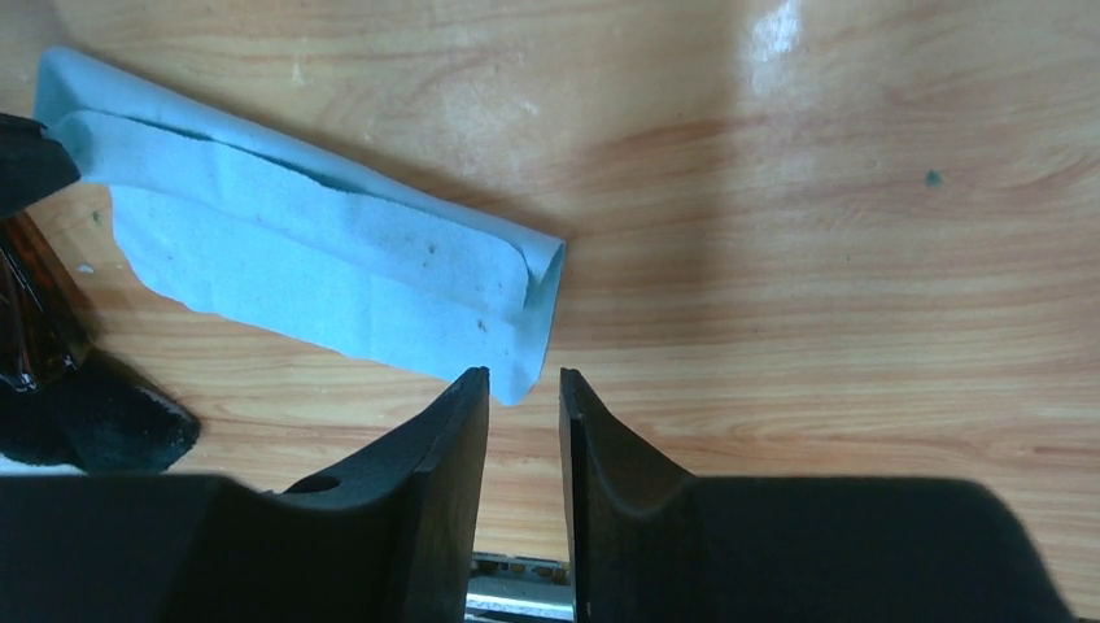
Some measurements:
The photo places the light blue cloth at a depth of 163 mm.
Physically, the light blue cloth is about 135 mm in length.
